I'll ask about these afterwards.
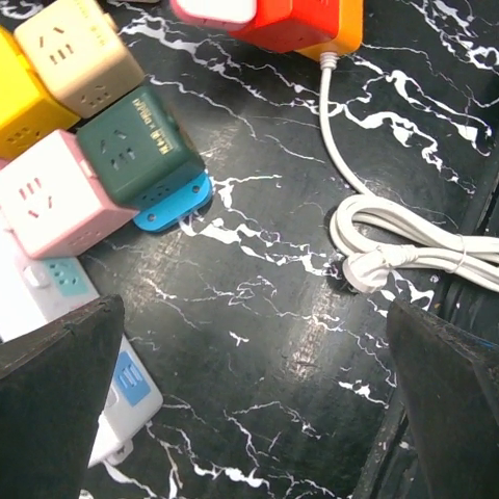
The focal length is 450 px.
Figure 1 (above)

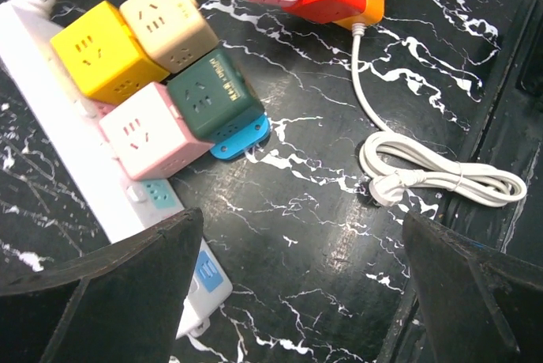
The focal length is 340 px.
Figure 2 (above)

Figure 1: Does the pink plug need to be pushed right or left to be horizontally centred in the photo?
Right.
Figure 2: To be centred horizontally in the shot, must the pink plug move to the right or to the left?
Right.
